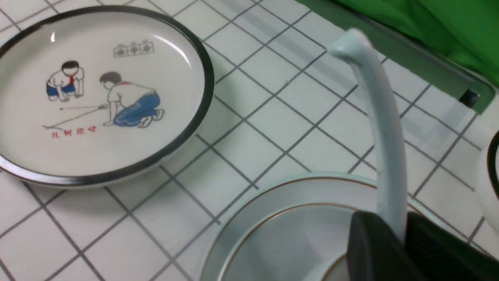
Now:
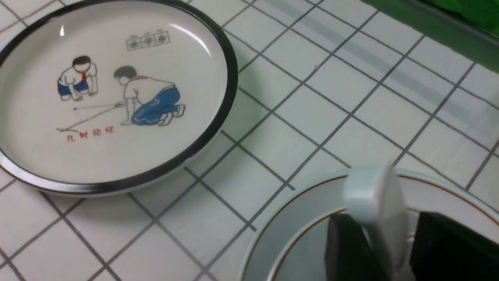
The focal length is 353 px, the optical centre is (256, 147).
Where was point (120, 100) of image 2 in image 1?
[104, 103]
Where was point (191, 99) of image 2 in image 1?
[171, 105]
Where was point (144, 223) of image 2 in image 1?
[119, 215]
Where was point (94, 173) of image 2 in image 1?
[75, 167]
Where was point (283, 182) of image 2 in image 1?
[250, 183]
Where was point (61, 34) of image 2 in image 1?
[52, 40]
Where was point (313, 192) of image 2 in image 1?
[274, 192]
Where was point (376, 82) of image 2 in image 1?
[340, 98]
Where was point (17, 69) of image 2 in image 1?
[9, 70]
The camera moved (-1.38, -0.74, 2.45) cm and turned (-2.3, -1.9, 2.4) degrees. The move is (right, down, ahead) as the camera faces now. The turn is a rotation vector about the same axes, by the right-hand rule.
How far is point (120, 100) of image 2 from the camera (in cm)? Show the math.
Same point in image 1: (104, 103)
Lens distortion: small
Corrected for the turn = (104, 103) rotated by (2.3, 1.9, -2.4) degrees = (115, 95)
Shift in x = 115 - 120 = -5 px, too small to triangulate
Depth ≈ 27.3 cm
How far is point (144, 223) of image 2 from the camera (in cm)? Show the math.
Same point in image 1: (119, 215)
Lens distortion: small
Corrected for the turn = (119, 215) rotated by (2.3, 1.9, -2.4) degrees = (136, 205)
Shift in y = 205 - 223 = -18 px
Pixels from centre = 205 - 147 = 58 px
Depth = (focal length · move down - pixels from centre · move ahead) / shift = (353 · (-0.74) - 58 · 2.45) / (-18) = (-261.22 - 142.1) / (-18) = -403.32 / (-18) = 22.4 cm
